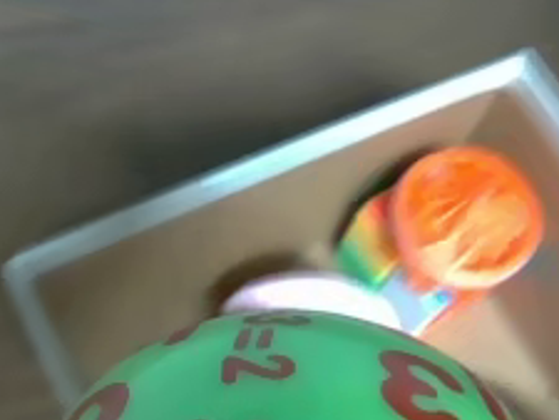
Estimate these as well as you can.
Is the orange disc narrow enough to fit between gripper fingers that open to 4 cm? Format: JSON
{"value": false}
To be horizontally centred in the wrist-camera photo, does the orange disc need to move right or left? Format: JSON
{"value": "left"}
